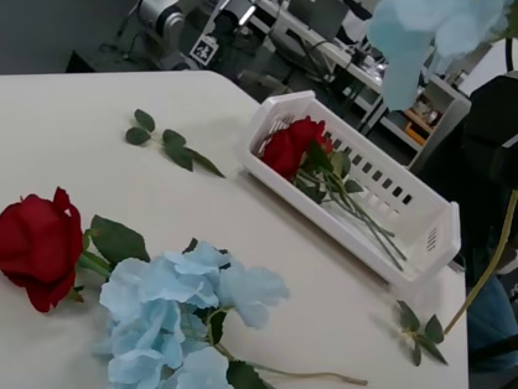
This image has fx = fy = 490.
Input: Set the gripper width for the red rose: how wide is it in centimeters? Format: JSON
Output: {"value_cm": 7.1}
Input: Range to the red rose in centimeters? Format: JSON
Output: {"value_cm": 35.5}
